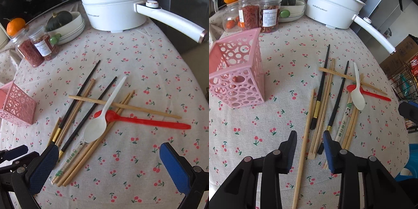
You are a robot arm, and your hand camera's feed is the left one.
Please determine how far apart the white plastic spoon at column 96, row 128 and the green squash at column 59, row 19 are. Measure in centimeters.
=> 39
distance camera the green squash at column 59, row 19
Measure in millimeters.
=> 319
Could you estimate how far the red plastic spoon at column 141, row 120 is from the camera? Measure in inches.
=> 8
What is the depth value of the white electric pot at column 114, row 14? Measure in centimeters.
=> 28
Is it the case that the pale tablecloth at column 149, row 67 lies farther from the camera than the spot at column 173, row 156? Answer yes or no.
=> yes
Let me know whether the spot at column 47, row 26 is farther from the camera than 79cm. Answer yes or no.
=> no
